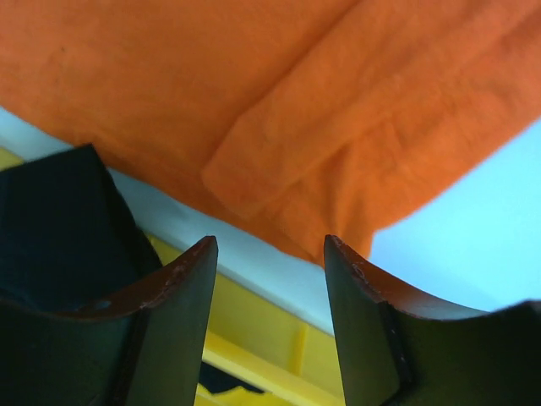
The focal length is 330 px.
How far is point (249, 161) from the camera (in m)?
0.17
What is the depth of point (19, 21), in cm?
15.5
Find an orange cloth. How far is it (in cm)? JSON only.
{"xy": [303, 120], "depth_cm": 15.0}
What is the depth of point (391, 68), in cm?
12.9
